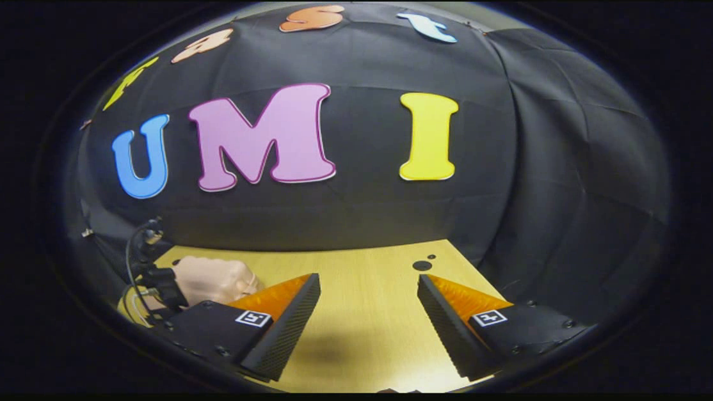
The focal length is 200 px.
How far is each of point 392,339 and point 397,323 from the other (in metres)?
0.048

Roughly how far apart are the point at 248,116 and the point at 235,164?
14.2 cm

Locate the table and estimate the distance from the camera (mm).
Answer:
(363, 313), 347 mm

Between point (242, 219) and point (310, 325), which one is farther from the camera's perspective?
point (242, 219)

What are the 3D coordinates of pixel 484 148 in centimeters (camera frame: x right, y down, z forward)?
(38.7, -19.0, 47.2)

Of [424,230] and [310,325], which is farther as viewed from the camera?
[424,230]

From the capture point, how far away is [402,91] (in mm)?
375

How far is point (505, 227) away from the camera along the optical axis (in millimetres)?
592

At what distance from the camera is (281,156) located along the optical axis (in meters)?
0.424

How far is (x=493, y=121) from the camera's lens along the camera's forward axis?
1.389 ft

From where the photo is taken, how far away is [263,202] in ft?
1.580

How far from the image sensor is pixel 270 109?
0.361 metres

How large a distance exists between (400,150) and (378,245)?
1.109 ft

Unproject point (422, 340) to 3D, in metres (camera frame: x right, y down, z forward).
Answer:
(0.127, 0.310, 0.260)

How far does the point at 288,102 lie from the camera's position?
36.3 centimetres

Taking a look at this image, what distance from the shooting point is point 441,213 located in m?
0.569

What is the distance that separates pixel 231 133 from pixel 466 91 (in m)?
0.629

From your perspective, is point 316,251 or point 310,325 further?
point 316,251
